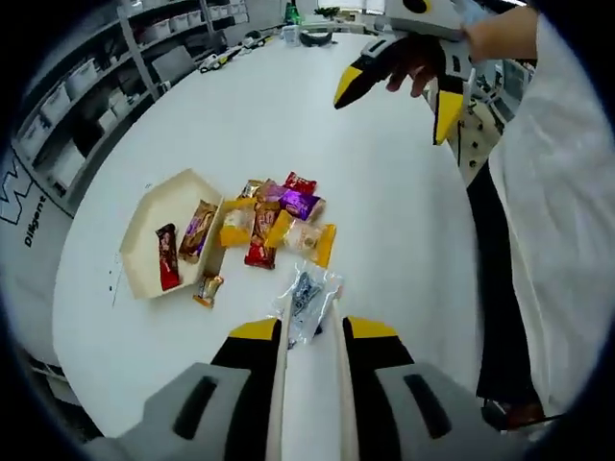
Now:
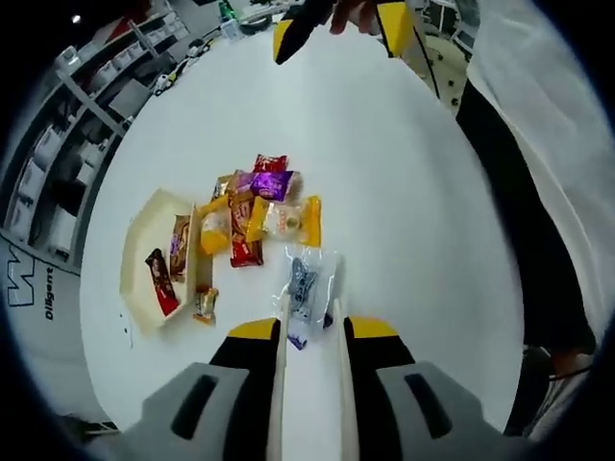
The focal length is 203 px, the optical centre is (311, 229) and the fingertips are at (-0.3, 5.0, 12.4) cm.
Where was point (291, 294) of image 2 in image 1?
[293, 301]
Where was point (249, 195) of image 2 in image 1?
[276, 206]
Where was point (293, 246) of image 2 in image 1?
[304, 261]
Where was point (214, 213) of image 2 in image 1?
[240, 211]
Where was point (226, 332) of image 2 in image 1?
[227, 332]
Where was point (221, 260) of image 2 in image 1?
[233, 254]
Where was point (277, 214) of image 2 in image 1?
[298, 231]
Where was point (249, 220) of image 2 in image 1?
[271, 228]
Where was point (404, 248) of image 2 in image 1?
[394, 287]
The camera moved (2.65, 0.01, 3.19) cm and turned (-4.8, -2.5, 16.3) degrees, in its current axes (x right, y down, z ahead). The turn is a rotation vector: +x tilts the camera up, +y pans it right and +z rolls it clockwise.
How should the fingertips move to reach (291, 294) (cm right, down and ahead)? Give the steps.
In image 1: (293, 301)
Lens distortion: small
With the camera's turn undone = (293, 301) rotated by (4.8, 2.5, -16.3) degrees = (320, 283)
Parallax in x = 320 - 291 = 29 px
Pixels from centre = 320 - 311 = 9 px
Depth = (focal length · move right - pixels from centre · move ahead) / parallax = (203 · 2.65 - 9 · 3.19) / 29 = (537.95 - 28.71) / 29 = 509.24 / 29 = 17.6 cm
Right of the camera ≈ -1.8 cm
Down from the camera ≈ 5.8 cm
From the fingertips = (right, down, depth) - fingertips = (-1.8, 5.8, 17.6) - (-0.3, 5.0, 12.4) = (-1.5, 0.8, 5.2) cm
Is that point where the fingertips would close? no
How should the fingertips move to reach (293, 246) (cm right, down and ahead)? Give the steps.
In image 1: (304, 261)
Lens distortion: small
With the camera's turn undone = (304, 261) rotated by (4.8, 2.5, -16.3) degrees = (320, 243)
Parallax in x = 320 - 293 = 27 px
Pixels from centre = 320 - 311 = 9 px
Depth = (focal length · move right - pixels from centre · move ahead) / parallax = (203 · 2.65 - 9 · 3.19) / 27 = (537.95 - 28.71) / 27 = 509.24 / 27 = 18.9 cm
Right of the camera = (x - centre x) · depth / focal length = (293 - 311) · 18.9 / 203 = -1.7 cm
Down from the camera = (y - centre y) · depth / focal length = (246 - 229) · 18.9 / 203 = 1.6 cm
From the fingertips = (right, down, depth) - fingertips = (-1.7, 1.6, 18.9) - (-0.3, 5.0, 12.4) = (-1.4, -3.4, 6.5) cm
Is that point where the fingertips would close? no
